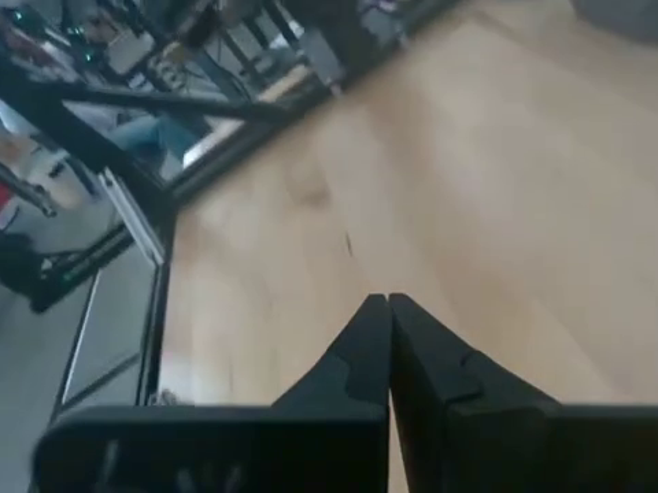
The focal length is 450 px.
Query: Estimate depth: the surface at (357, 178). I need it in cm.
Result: Estimated at 45.0 cm.
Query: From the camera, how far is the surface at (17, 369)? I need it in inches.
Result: Estimated at 102.1 in.
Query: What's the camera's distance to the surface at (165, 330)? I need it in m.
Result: Estimated at 0.479 m.
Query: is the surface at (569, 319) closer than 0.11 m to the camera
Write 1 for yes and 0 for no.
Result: 0
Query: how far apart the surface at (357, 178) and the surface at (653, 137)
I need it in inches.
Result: Around 9.9 in, point to point.
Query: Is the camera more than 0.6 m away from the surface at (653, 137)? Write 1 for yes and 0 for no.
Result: 0
